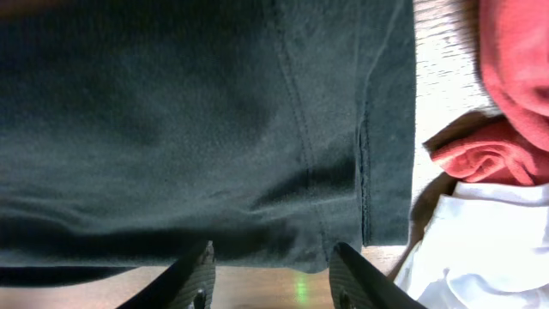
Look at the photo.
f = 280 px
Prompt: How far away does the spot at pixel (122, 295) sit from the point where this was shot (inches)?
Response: The camera is 11.0 in from the spot at pixel (122, 295).

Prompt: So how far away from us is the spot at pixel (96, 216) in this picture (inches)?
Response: Somewhere near 6.2 in.

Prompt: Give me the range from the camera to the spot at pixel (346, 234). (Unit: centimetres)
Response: Approximately 16.5 cm.

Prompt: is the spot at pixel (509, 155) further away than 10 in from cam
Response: No

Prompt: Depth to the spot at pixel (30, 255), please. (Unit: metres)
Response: It's 0.170 m away.

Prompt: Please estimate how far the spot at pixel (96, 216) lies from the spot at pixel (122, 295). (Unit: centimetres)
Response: Roughly 17.1 cm.

